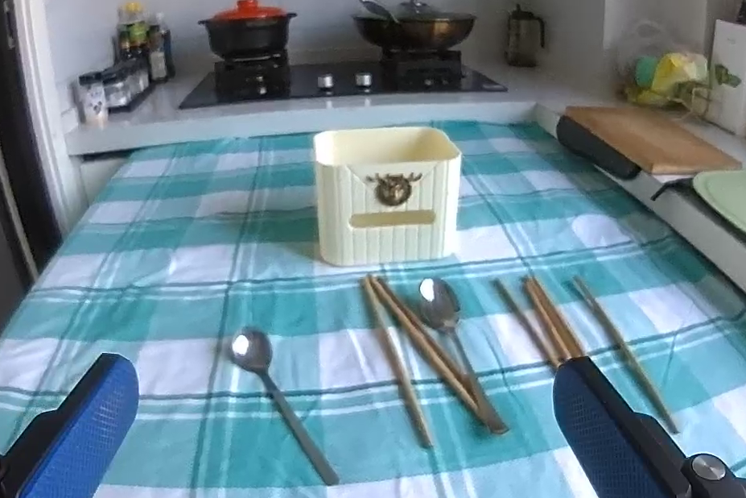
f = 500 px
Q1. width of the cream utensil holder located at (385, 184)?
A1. 15.6cm.

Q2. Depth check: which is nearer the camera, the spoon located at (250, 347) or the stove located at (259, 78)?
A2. The spoon.

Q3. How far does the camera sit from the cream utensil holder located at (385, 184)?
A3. 52.7cm.

